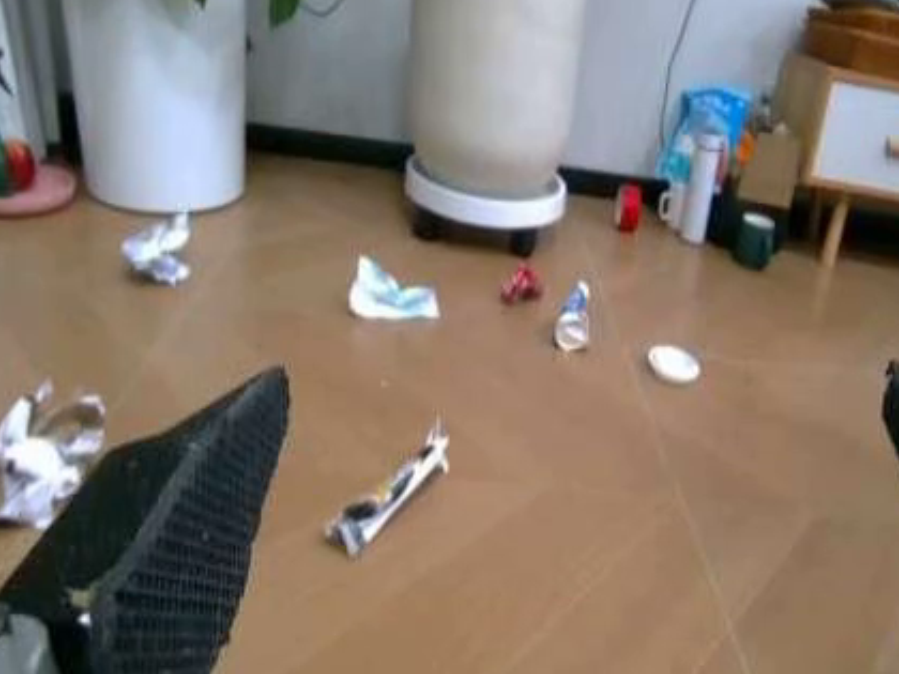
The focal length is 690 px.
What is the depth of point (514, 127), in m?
1.48
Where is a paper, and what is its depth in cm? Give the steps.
Position in the image: (377, 298)
Edges: (352, 286), (435, 294)
Size in the image = √((435 - 352)² + (294 - 286)²) = 83 px
True size ≈ 15.5 cm
Depth = focal length · true size / size in the image = 690 · 15.5 / 83 = 128.9 cm
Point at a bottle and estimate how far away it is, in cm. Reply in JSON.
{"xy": [711, 144], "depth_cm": 178.2}
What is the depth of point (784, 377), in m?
1.32
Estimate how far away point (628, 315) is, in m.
1.45
